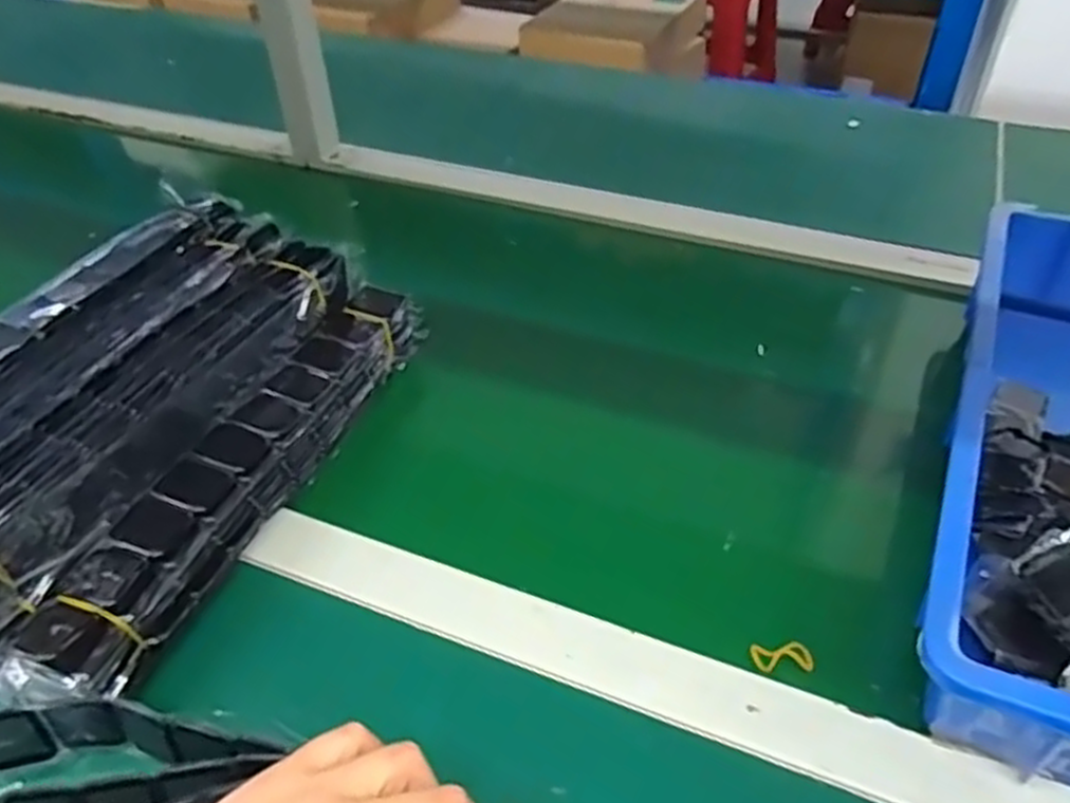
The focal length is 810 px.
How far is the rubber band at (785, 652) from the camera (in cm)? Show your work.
Edge pixels: (750, 659), (813, 656)
Real span ≈ 3.3 cm
Apparent span = √((813 − 750)² + (659 − 656)²) = 63 px
Distance from the camera = focal length × real span / apparent span = 810 × 3.3 / 63 = 42.4 cm
